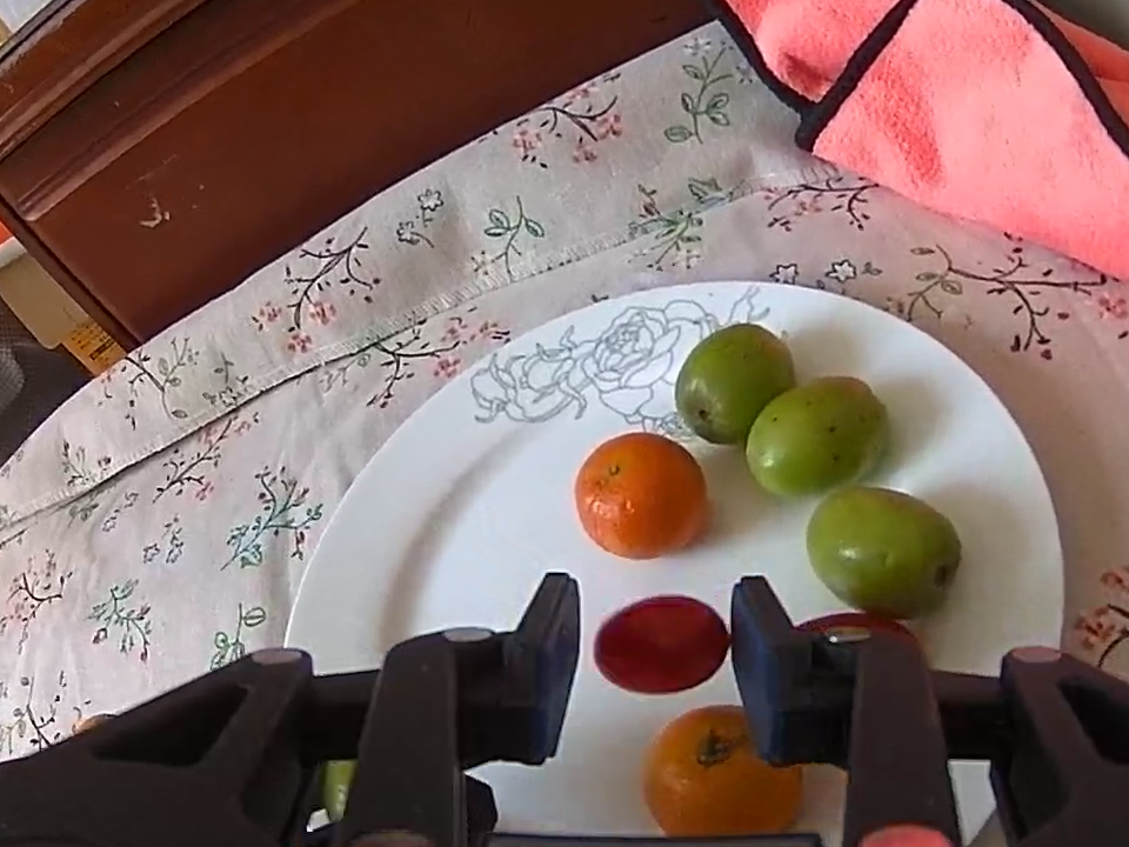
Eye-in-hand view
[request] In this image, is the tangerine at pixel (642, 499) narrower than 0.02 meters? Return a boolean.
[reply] false
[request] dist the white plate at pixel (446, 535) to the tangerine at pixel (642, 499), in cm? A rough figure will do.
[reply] 7
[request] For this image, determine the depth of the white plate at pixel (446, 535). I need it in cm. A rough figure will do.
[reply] 25
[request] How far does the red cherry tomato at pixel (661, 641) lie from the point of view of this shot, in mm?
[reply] 132
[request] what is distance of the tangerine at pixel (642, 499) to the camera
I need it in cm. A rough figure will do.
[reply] 21
